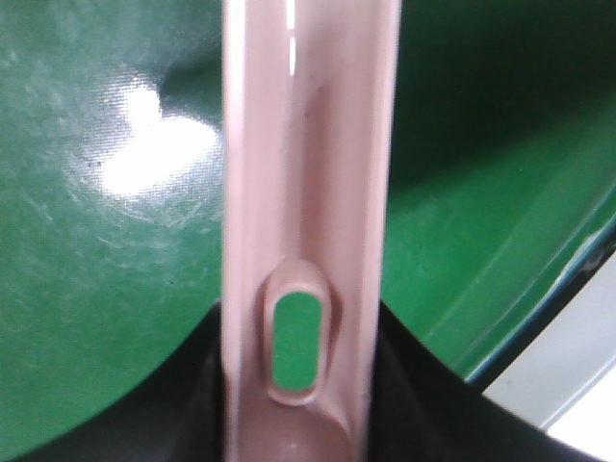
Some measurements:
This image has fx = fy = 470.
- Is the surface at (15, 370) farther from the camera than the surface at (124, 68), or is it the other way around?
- the surface at (15, 370)
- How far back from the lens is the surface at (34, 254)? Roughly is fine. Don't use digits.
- nineteen centimetres
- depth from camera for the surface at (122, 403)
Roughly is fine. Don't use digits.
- seven centimetres
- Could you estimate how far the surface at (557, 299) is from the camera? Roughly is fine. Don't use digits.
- nineteen centimetres
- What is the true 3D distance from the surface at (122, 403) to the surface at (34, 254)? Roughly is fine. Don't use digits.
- thirteen centimetres
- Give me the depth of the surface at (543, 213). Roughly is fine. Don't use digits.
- eighteen centimetres
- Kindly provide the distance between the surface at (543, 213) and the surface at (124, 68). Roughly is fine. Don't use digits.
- sixteen centimetres
